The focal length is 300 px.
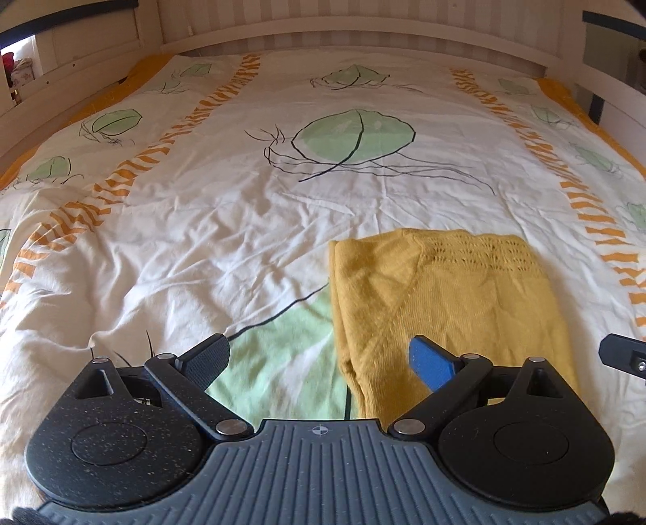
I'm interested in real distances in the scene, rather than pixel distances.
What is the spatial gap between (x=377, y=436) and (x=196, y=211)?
38.5 centimetres

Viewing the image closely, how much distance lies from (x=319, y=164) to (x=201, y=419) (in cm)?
44.7

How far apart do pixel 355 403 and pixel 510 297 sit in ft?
0.511

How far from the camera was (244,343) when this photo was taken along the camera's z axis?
0.242m

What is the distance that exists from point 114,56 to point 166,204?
99.4 cm

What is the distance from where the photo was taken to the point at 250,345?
0.241m

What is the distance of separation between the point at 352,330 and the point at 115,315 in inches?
9.47

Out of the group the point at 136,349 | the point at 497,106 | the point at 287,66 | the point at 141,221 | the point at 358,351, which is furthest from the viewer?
the point at 287,66

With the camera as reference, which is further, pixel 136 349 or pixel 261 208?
pixel 261 208

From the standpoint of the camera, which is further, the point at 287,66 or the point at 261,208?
the point at 287,66

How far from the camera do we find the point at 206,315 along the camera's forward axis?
0.254 metres

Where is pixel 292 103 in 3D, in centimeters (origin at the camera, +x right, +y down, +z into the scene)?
(-6.9, -43.0, 68.7)

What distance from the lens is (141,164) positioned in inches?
19.34

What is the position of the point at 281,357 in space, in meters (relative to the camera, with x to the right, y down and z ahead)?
(-0.031, 0.070, 0.235)

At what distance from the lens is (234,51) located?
1.037 meters

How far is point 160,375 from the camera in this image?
3.14 inches

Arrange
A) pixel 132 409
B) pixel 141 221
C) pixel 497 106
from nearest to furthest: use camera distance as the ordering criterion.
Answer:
pixel 132 409 < pixel 141 221 < pixel 497 106

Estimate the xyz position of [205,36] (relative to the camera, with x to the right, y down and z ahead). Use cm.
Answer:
(-49.9, -102.4, 95.1)

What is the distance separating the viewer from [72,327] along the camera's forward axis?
0.701 ft

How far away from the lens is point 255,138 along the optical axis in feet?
1.782

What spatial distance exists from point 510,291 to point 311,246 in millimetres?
209

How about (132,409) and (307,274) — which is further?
(307,274)

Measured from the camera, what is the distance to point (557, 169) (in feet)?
1.421
